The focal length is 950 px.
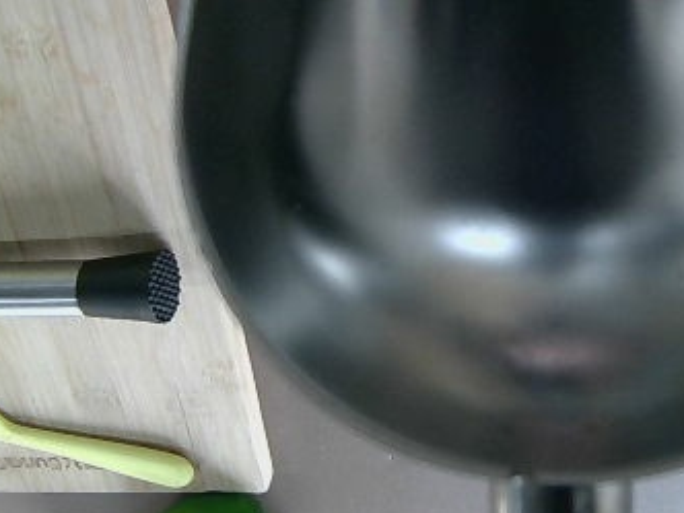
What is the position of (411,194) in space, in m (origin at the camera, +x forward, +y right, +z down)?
(0.141, 0.010, -0.009)

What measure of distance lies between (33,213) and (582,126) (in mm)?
340

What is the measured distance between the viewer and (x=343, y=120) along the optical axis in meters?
0.14

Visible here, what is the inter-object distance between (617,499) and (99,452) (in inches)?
16.50

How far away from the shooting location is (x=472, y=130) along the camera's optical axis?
13.8cm

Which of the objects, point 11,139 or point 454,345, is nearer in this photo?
point 454,345

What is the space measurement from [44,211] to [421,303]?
1.056ft

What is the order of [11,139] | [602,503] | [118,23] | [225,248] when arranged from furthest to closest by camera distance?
[11,139], [118,23], [225,248], [602,503]

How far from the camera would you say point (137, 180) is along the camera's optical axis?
0.41m

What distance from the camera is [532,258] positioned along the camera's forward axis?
137mm

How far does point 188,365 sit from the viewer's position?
473 millimetres

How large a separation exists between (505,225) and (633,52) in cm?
3.2

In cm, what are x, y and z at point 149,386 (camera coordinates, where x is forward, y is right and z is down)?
(48.4, -9.2, 6.2)

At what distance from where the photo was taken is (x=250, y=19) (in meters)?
0.15

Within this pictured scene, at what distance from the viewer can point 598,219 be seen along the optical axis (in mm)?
136

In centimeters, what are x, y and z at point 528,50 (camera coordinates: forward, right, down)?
(13.6, 2.7, -3.0)

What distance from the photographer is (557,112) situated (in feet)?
0.45

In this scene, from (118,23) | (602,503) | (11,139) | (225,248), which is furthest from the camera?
(11,139)

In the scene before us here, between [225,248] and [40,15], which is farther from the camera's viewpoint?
[40,15]

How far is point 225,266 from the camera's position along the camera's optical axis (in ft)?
0.50
